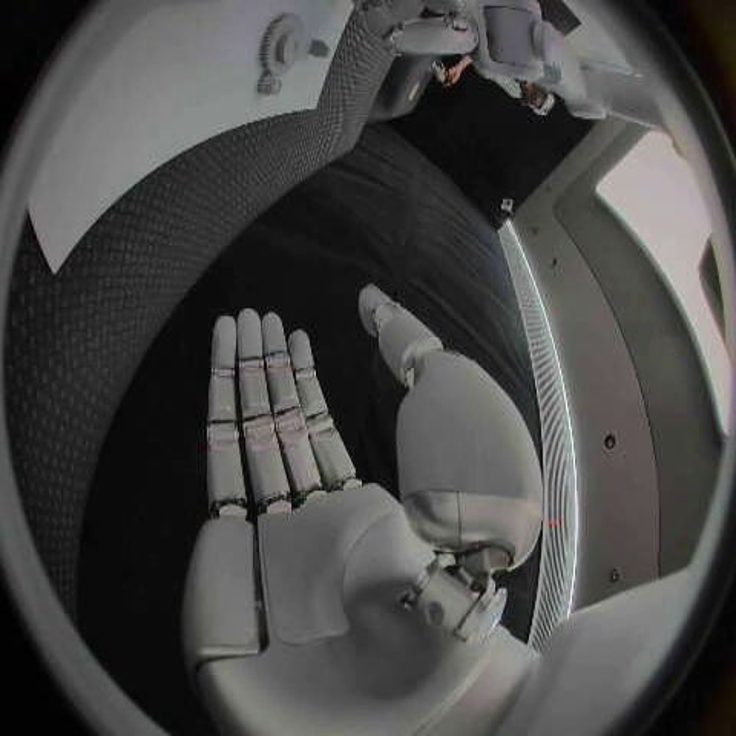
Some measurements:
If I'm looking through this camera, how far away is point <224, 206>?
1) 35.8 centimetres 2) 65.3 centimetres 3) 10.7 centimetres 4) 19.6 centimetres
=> 4) 19.6 centimetres
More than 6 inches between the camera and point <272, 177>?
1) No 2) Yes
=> 2) Yes
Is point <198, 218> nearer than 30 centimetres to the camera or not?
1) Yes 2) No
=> 1) Yes
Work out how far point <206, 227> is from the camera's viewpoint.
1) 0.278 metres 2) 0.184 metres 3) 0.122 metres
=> 2) 0.184 metres
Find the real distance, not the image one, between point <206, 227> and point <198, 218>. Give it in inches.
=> 0.9 inches
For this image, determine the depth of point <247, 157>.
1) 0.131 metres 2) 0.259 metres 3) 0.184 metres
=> 3) 0.184 metres
